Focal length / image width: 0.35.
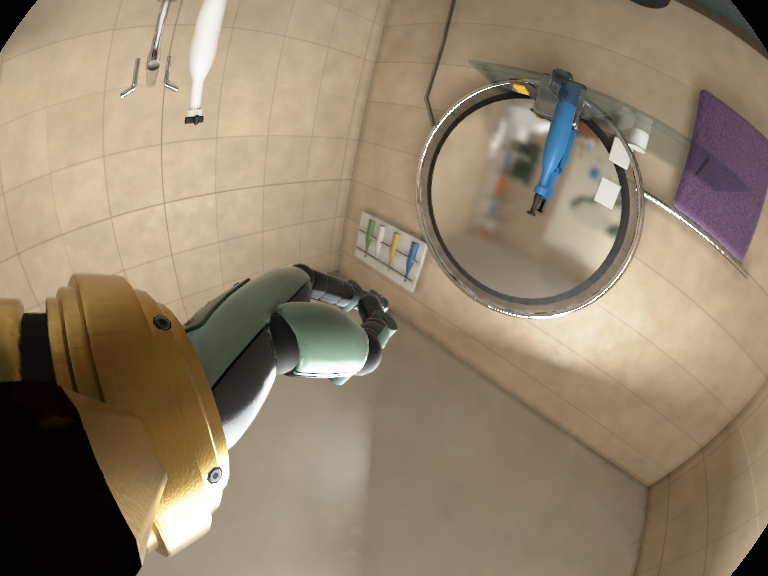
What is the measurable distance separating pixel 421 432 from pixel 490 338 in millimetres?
691

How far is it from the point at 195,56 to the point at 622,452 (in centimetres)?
270.9

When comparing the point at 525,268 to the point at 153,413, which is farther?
the point at 525,268

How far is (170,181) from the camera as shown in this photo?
3.196 ft

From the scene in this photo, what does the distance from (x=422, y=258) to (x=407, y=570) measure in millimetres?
1639

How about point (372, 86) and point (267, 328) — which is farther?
point (372, 86)

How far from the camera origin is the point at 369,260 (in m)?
1.977

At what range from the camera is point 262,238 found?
63.08 inches

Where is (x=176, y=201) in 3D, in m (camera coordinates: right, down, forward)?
(-1.056, -0.440, 1.052)

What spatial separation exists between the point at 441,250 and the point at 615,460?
1.868 metres

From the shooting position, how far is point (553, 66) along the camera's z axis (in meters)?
0.800

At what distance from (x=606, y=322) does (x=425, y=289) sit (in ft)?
3.685

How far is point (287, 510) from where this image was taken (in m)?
0.775

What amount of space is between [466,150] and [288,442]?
1649mm

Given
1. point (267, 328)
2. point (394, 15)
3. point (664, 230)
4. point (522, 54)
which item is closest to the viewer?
point (267, 328)

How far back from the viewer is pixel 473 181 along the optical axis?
1.260 metres

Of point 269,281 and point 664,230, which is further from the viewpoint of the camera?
point 664,230

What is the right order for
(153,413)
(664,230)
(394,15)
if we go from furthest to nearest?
1. (394,15)
2. (664,230)
3. (153,413)

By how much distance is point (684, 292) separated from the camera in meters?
0.697

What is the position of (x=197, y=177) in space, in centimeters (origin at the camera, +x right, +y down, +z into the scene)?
(-95.3, -56.4, 108.0)

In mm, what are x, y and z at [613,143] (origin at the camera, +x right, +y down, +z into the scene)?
(971, -611, 740)

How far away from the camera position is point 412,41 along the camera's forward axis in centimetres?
119.0

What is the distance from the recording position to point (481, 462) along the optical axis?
1.110m
